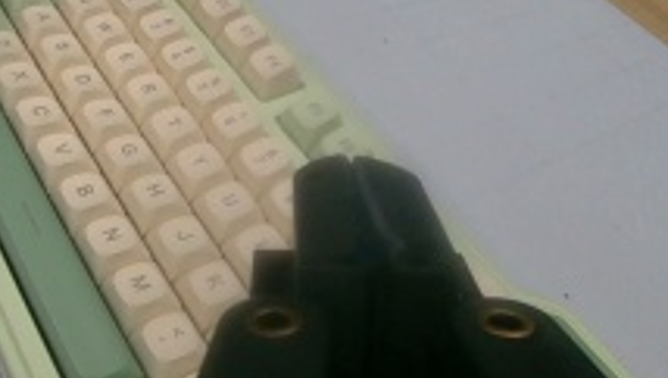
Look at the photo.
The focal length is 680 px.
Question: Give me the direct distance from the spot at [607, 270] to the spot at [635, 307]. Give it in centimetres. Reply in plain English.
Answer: approx 1.8 cm

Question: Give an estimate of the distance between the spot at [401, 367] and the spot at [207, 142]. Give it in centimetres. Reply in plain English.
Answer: Approximately 16.2 cm.

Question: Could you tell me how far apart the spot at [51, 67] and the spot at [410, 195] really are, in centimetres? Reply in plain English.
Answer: Looks like 18.2 cm.

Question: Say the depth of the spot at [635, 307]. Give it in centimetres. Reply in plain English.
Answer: Around 26.9 cm.

